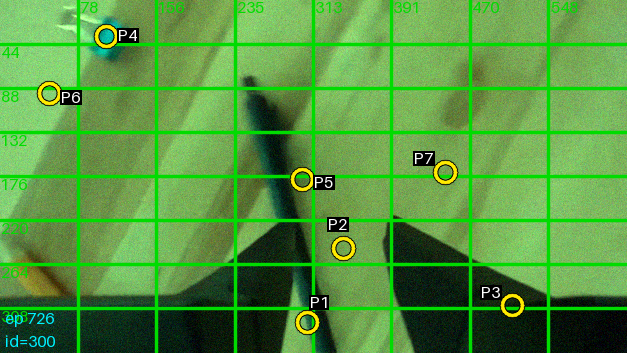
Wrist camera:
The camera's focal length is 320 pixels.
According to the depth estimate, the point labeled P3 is 4.9 centimetres from the camera.
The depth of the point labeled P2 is 14.6 centimetres.
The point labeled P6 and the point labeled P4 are 3.3 centimetres apart.
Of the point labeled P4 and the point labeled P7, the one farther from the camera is the point labeled P7.
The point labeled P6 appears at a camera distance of 12.5 centimetres.
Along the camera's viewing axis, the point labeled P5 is 14.0 centimetres out.
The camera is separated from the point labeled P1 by 14.7 centimetres.
